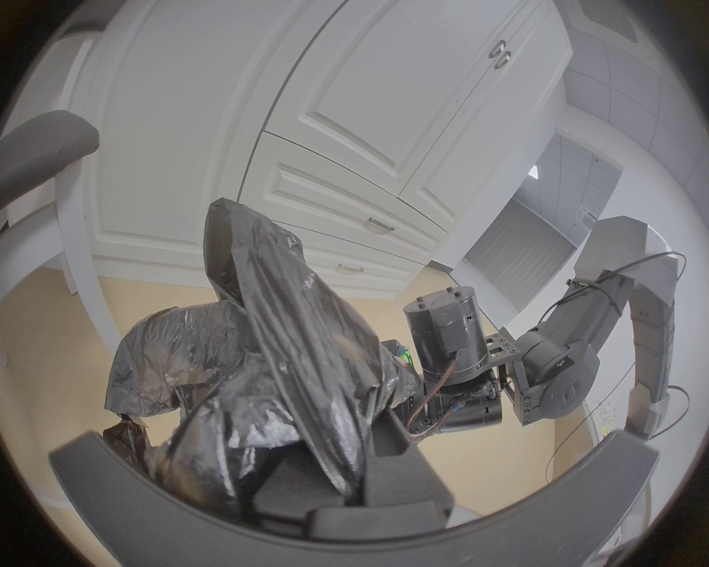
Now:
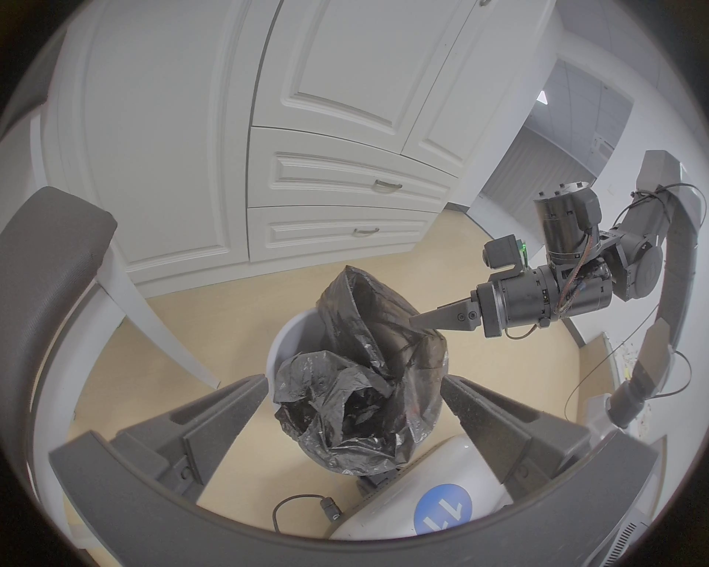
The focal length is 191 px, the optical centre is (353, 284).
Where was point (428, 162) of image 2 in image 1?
[423, 211]
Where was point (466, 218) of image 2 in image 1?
[449, 278]
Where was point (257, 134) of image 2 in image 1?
[266, 140]
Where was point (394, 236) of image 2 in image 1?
[378, 281]
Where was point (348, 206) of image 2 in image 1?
[337, 239]
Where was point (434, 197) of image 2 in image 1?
[423, 248]
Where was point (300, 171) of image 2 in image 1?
[298, 189]
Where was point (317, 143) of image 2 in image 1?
[321, 165]
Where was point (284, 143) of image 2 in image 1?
[289, 157]
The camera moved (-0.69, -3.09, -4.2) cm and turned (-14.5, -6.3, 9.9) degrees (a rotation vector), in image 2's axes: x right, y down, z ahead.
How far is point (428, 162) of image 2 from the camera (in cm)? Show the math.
Match in image 1: (423, 211)
Lens distortion: too large to triangulate
Estimated depth ≈ 54.1 cm
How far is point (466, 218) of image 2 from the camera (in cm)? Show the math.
Match in image 1: (449, 278)
Lens distortion: too large to triangulate
Estimated depth ≈ 195.6 cm
